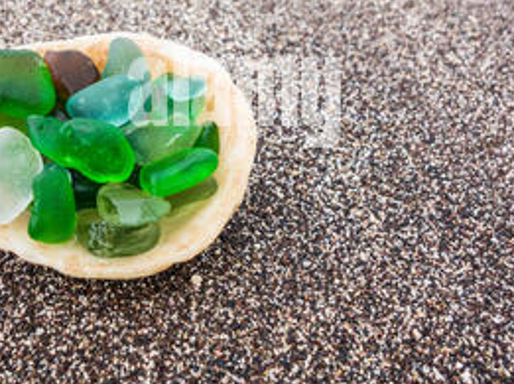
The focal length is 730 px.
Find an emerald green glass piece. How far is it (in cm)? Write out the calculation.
Pixel: (52, 207)
Edge pixels: (52, 243), (54, 166)
Apparent size = sqrt((54 - 52)^2 + (243 - 166)^2) = 77 px
Real size ≈ 1.9 cm
Distance from the camera = focal length * real size / apparent size = 730 * 1.9 / 77 = 18.0 cm
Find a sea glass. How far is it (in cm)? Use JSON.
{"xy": [6, 176], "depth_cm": 18.3}
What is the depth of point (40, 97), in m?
0.19
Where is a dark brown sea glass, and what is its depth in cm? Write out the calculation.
Pixel: (71, 71)
Edge pixels: (44, 56), (93, 83)
Apparent size = sqrt((93 - 44)^2 + (83 - 56)^2) = 56 px
Real size ≈ 1.6 cm
Distance from the camera = focal length * real size / apparent size = 730 * 1.6 / 56 = 20.9 cm
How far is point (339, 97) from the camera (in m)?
0.27
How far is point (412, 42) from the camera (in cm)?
29.7
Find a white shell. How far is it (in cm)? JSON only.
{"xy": [73, 255], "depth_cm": 18.2}
